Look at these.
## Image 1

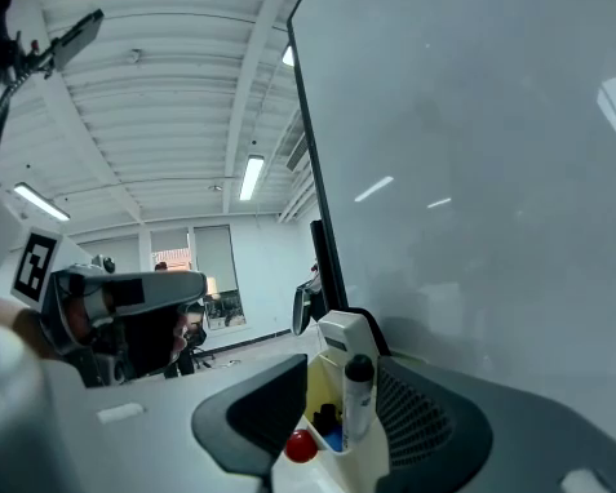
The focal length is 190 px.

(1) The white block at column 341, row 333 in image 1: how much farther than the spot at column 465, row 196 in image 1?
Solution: About 0.04m
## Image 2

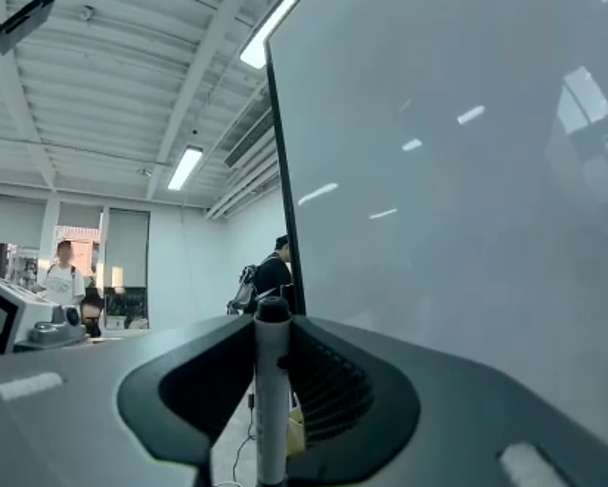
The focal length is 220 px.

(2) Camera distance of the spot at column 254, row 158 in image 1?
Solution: About 2.32m
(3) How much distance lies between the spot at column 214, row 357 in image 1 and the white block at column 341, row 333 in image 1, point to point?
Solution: About 4.20m
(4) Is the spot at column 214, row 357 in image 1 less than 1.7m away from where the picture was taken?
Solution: No
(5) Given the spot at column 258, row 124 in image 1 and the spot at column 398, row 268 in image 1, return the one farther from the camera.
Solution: The spot at column 258, row 124 in image 1
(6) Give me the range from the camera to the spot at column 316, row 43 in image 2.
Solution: About 0.29m
